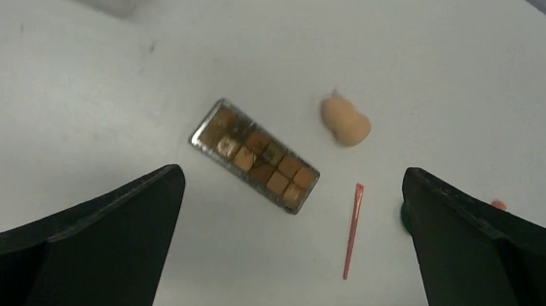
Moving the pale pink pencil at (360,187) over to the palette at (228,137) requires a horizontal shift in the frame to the left.
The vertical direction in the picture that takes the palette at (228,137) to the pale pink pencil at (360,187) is down.
